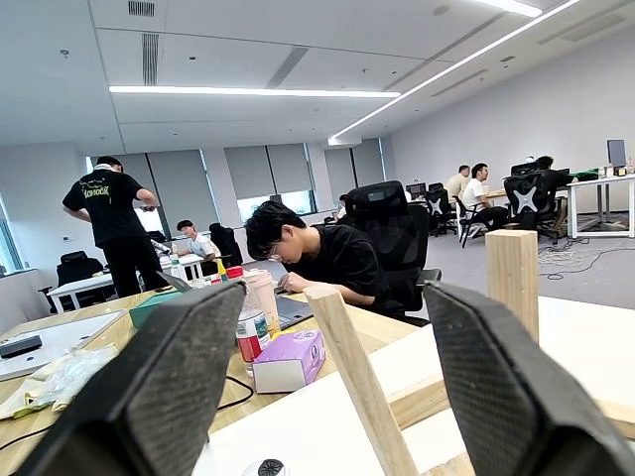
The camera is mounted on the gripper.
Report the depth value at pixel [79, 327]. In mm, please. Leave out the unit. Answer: 873
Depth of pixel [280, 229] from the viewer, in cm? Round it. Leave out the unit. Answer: 105
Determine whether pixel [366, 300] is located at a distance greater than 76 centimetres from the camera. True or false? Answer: True.
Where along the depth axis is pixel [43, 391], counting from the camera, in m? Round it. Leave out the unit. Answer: 0.52
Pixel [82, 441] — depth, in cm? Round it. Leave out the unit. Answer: 5
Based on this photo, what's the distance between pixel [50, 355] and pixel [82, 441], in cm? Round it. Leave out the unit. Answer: 92
